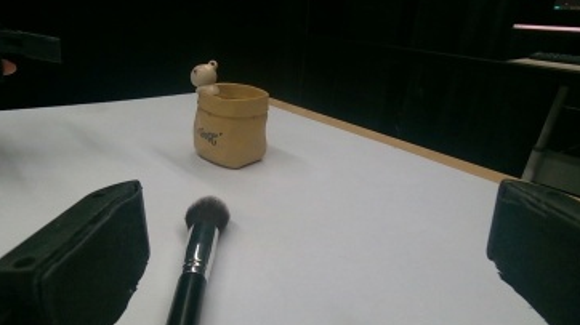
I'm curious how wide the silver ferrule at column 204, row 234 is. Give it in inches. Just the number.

0.6

